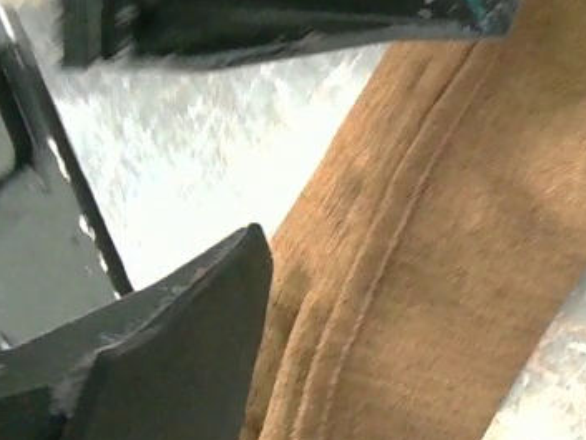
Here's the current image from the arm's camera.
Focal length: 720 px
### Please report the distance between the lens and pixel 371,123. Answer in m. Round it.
Approximately 0.21 metres.

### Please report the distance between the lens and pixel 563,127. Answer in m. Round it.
Approximately 0.19 metres.

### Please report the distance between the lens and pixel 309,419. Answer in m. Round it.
Approximately 0.20 metres.

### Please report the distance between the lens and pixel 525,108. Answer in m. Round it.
Approximately 0.19 metres.

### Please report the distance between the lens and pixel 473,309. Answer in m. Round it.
Approximately 0.20 metres.

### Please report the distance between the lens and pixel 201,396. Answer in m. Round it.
Approximately 0.11 metres.

